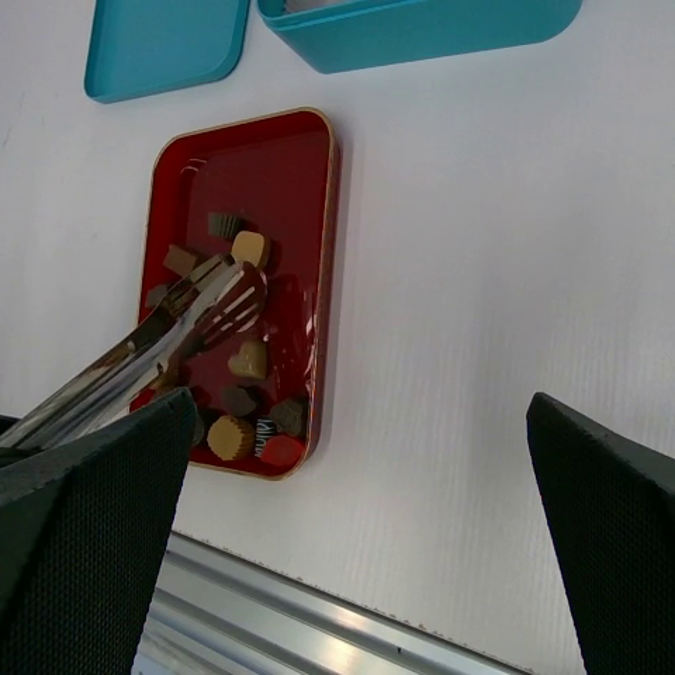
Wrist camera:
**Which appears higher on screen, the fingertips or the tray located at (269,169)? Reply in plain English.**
The tray located at (269,169) is higher in the image.

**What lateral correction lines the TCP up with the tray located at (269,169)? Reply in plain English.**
Estimate: 6.9 centimeters to the left.

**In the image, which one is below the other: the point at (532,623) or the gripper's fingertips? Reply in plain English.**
In the image, the point at (532,623) is below the gripper's fingertips.

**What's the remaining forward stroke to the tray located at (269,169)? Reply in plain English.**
About 25.9 centimeters.

